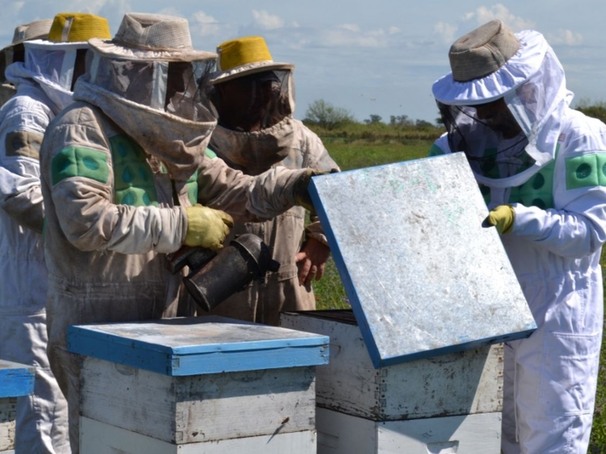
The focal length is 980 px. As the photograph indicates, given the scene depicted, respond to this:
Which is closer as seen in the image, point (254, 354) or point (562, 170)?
point (254, 354)

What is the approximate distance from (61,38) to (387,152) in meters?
31.8

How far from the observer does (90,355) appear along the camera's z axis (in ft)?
9.27

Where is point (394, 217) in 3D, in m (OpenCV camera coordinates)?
(0.28, -0.03, 3.00)

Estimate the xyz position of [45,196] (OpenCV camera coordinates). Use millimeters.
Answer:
(-843, -100, 3167)

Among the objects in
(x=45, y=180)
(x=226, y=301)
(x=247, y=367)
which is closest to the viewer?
(x=247, y=367)

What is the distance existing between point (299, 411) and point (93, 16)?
90.5 inches

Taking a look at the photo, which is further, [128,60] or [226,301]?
[226,301]

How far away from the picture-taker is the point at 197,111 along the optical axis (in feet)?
10.6

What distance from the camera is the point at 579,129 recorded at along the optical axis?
138 inches

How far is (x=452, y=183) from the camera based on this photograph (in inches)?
125

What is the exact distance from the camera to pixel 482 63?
3463mm

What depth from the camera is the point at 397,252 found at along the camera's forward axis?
115 inches

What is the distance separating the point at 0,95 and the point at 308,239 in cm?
160

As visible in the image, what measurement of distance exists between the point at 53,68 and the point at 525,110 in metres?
1.96

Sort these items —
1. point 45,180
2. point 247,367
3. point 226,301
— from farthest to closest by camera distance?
point 226,301, point 45,180, point 247,367

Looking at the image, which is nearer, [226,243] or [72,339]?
[72,339]

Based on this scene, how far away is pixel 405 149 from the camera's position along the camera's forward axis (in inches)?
1528

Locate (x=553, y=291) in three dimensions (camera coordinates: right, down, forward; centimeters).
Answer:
(90, 23, 353)

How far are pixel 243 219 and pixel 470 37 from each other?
3.54 feet

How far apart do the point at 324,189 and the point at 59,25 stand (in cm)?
190

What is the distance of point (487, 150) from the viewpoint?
3.63m

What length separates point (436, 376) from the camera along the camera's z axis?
2897mm
